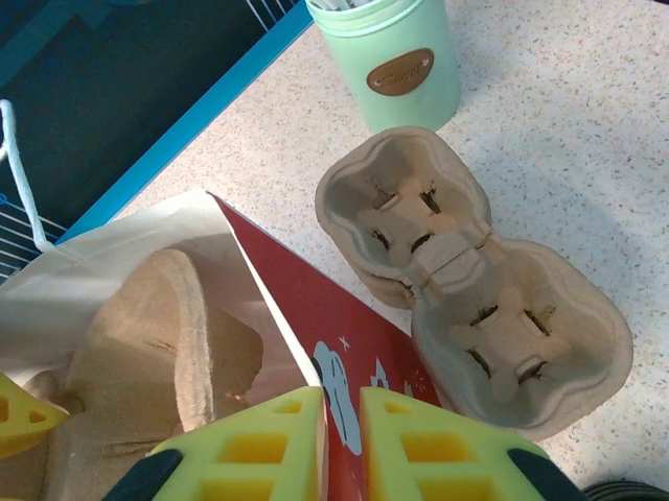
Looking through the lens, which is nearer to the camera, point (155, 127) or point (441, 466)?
point (441, 466)

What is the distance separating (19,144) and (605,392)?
25.69 inches

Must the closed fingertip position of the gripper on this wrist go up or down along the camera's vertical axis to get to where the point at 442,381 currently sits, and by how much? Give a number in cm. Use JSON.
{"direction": "down", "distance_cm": 3.8}

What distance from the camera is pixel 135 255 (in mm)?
148

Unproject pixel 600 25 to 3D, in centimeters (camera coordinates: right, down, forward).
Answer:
(25.3, -22.0, 38.8)

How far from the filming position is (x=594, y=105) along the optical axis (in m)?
0.360

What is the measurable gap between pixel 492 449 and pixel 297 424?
0.032 metres

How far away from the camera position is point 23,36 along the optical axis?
0.450 m

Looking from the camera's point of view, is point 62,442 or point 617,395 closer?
point 62,442

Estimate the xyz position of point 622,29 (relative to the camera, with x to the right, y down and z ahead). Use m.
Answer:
(0.266, -0.210, 0.377)

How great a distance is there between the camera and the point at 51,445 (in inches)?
6.01

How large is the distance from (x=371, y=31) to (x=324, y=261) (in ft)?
0.675

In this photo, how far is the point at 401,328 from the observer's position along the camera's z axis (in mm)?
347

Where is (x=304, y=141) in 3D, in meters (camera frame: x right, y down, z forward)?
(-0.037, -0.133, 0.479)

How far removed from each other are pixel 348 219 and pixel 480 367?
13.2cm

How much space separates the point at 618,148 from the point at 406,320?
22.8 cm

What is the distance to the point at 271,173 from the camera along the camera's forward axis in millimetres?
481

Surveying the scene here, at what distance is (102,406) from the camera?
161mm

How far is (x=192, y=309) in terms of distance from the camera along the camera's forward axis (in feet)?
0.424

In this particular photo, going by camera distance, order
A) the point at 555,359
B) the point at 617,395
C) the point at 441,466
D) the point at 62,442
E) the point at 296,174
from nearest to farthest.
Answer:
1. the point at 441,466
2. the point at 62,442
3. the point at 555,359
4. the point at 617,395
5. the point at 296,174

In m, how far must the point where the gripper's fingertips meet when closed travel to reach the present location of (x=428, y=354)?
0.158

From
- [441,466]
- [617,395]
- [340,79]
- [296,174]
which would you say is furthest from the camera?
[340,79]

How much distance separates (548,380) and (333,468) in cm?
18.9

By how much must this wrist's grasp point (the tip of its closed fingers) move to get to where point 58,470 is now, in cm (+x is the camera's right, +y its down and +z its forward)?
(-10.1, 4.3, 5.3)

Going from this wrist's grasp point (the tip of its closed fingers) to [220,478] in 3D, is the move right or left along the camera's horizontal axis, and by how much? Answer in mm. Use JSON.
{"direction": "left", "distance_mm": 18}

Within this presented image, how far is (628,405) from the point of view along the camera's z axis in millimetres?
271

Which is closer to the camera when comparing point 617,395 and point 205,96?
point 617,395
